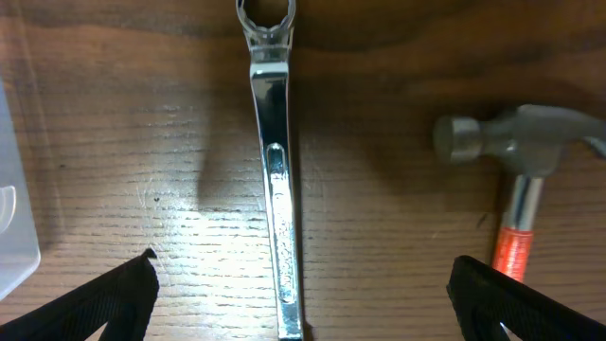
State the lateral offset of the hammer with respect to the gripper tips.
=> Right 7.1 centimeters
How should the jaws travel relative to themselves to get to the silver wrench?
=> Left 0.9 centimeters, up 6.8 centimeters, forward 3.0 centimeters
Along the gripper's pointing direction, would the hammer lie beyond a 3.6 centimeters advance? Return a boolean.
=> False
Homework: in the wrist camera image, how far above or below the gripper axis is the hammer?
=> Up 4.0 centimeters
